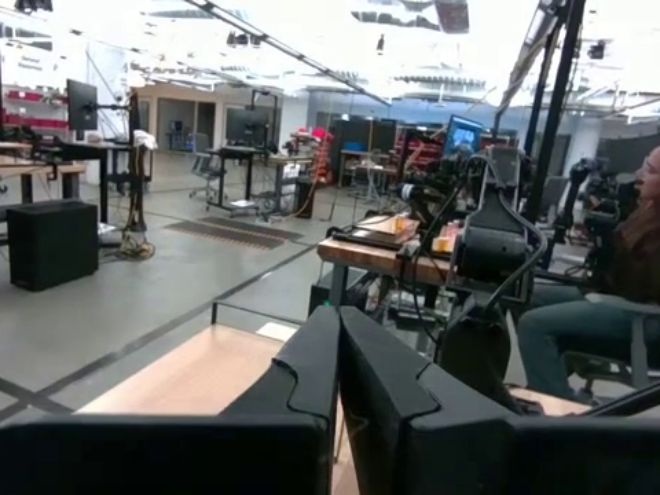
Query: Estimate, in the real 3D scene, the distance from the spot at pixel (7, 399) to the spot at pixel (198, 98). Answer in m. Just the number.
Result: 4.56
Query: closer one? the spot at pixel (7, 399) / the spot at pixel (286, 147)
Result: spot at pixel (7, 399)
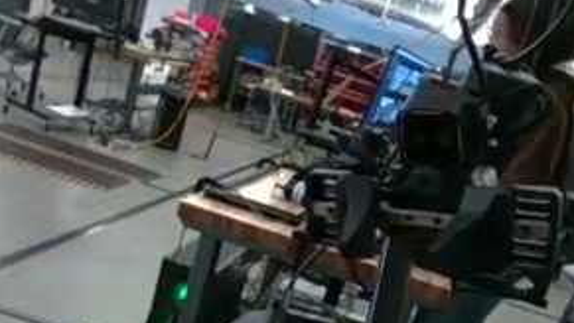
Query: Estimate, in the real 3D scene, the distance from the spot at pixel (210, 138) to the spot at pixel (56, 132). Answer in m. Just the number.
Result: 1.22
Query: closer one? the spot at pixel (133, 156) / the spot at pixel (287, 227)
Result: spot at pixel (287, 227)
